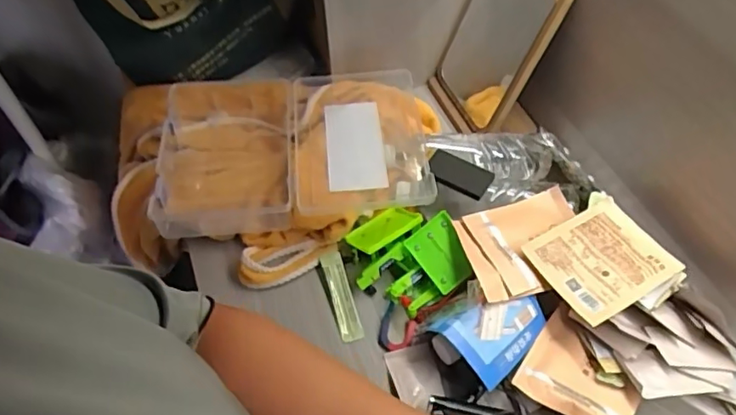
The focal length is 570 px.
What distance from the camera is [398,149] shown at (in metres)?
0.733

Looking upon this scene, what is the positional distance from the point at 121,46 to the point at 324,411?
24.19 inches

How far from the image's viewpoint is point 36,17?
1.003 m

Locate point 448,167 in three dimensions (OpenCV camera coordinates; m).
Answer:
(0.099, -0.048, 0.698)

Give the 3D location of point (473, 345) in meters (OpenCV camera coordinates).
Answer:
(0.103, 0.134, 0.551)

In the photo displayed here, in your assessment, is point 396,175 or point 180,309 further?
point 396,175

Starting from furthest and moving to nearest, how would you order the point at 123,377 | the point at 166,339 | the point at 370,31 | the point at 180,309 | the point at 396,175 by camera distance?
the point at 370,31 > the point at 396,175 > the point at 180,309 > the point at 166,339 > the point at 123,377

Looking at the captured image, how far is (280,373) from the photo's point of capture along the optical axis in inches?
14.83

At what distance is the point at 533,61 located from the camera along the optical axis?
0.669 m

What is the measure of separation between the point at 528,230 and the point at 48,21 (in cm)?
91.7

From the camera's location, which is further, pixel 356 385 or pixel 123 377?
pixel 356 385

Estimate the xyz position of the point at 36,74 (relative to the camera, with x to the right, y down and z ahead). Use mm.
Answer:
(-625, -251, 1073)

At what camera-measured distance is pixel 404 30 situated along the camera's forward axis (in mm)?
954

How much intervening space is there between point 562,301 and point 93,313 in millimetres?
442

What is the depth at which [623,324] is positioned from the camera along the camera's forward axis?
1.788 ft

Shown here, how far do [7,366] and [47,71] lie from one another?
101.1 centimetres

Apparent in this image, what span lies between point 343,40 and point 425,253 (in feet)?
1.696

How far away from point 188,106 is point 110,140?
1.471 ft

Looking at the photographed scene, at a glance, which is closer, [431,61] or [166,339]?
[166,339]

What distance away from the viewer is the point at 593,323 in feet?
1.768

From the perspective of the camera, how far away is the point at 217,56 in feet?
2.695

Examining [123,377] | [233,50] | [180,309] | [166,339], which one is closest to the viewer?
[123,377]

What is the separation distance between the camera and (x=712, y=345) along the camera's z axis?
0.547 m
